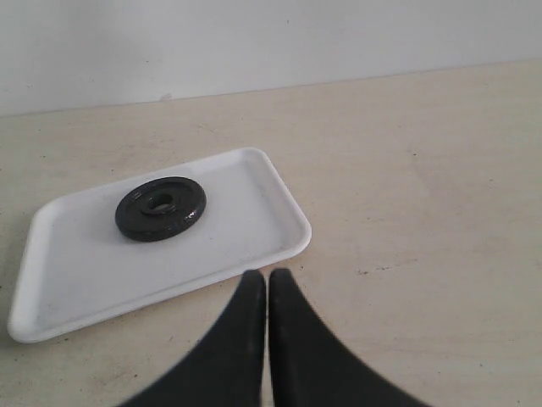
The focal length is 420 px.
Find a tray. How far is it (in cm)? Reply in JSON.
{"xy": [254, 246], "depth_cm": 38.3}
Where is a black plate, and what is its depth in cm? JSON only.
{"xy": [160, 208], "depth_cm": 44.4}
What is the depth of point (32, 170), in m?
0.56
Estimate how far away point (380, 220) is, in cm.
39.0
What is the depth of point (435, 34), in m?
0.60
